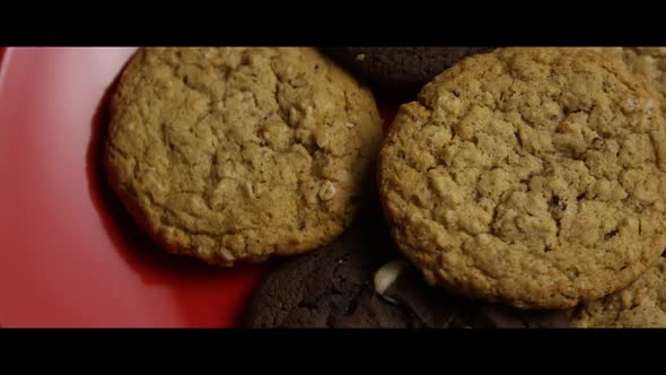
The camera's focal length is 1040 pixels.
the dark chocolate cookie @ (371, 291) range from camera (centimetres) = 26.9
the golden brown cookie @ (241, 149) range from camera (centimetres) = 27.6
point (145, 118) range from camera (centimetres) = 28.1
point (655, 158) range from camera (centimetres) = 26.0
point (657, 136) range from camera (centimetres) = 26.0
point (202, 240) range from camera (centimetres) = 27.6
